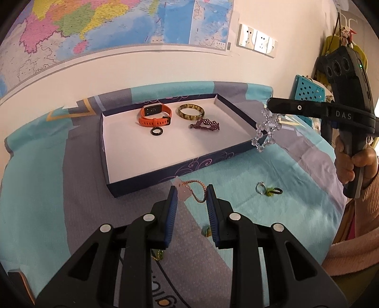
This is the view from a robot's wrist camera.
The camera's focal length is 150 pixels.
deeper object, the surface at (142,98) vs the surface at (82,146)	the surface at (142,98)
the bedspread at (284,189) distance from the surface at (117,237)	24.8 centimeters
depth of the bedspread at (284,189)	20.6 centimeters
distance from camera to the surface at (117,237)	6.2 centimeters
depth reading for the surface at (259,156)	25.8 centimeters
